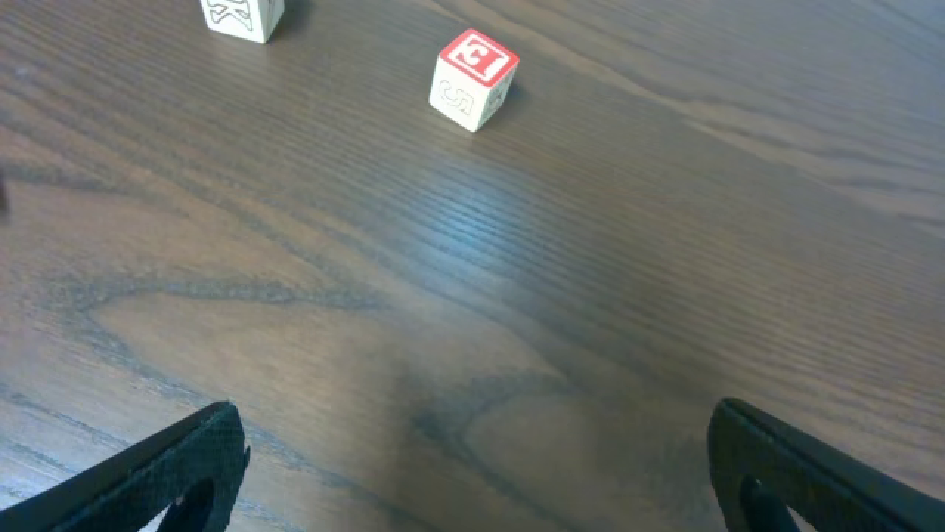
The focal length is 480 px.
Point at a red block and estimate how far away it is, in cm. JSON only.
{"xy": [476, 77], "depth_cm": 21.7}
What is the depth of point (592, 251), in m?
0.23
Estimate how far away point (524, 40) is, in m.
0.28
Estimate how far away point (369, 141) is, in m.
0.23
